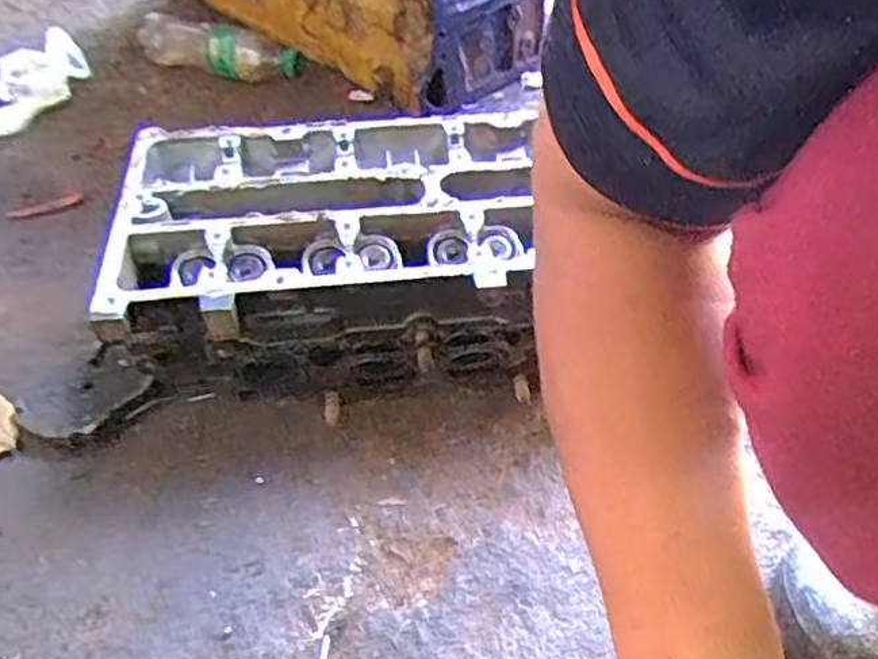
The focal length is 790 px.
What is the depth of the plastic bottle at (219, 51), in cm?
90.4
